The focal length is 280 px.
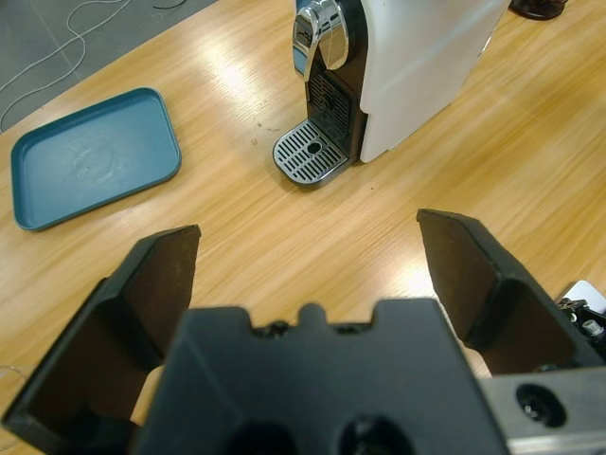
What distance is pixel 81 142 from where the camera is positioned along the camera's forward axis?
41.2 cm

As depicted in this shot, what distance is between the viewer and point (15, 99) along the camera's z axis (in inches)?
57.81

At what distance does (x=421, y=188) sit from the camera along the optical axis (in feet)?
1.212

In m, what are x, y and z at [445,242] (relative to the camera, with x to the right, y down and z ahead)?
(0.049, -0.001, 0.102)

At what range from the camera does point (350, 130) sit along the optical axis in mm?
315

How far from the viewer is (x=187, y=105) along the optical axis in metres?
0.426

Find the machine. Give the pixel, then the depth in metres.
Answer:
(417, 65), 0.268 metres

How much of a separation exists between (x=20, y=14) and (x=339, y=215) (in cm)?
280.8

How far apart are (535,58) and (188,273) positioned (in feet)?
1.938

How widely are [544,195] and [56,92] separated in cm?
212.5

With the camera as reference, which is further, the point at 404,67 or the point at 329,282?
the point at 329,282

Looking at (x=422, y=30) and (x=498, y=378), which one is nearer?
(x=498, y=378)

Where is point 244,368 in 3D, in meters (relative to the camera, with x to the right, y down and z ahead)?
(-0.011, 0.021, 0.049)

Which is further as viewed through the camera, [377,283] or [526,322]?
[377,283]

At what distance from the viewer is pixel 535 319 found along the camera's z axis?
0.069m

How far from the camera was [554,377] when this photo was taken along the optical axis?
4.9 centimetres

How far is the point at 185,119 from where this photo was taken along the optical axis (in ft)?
1.371

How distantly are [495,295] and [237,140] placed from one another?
39.7 centimetres
